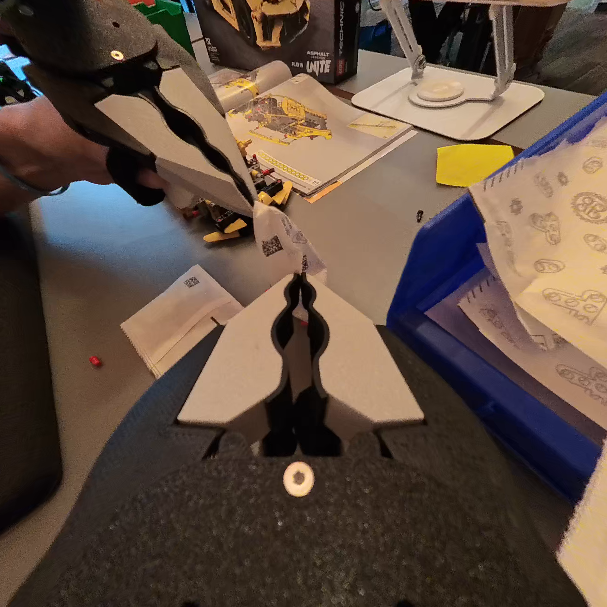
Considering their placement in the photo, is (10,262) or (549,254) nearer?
(549,254)

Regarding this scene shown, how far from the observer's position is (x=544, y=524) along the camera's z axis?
12.9cm

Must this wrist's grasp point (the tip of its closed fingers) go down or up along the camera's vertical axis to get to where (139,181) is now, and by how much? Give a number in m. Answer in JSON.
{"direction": "up", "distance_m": 0.068}

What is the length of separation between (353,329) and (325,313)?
0.014m

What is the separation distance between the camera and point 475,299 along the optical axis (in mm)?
138

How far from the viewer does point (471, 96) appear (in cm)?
35.3

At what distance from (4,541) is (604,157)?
0.419 m

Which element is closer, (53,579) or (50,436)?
(53,579)

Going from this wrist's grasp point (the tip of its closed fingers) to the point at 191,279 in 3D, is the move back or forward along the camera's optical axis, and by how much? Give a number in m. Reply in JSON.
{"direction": "forward", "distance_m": 0.090}

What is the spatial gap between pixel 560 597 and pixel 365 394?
44 mm

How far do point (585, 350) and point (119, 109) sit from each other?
26.0 cm

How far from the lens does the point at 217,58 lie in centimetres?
59.4

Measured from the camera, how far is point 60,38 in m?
0.139

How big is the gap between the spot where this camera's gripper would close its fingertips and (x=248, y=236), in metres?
0.148

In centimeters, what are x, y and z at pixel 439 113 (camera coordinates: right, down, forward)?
(18.8, -26.2, 35.1)

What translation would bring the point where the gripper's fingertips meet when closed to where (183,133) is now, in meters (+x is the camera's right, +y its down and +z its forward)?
(-0.082, -0.102, 0.023)

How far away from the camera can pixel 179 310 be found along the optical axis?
0.228 m

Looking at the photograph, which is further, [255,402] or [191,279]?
[191,279]

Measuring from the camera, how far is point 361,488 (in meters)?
0.048

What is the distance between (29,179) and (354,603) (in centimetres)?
35.6

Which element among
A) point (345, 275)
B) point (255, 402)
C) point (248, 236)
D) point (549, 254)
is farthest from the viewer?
point (248, 236)

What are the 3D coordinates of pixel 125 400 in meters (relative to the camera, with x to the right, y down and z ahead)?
(-0.135, 0.074, 0.194)

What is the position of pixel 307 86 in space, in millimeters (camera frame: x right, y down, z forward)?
(6, -350, 411)

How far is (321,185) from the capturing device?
1.002ft

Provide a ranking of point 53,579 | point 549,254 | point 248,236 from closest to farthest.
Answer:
point 53,579
point 549,254
point 248,236

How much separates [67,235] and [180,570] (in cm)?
41.4

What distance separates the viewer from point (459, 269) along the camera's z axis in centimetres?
15.7
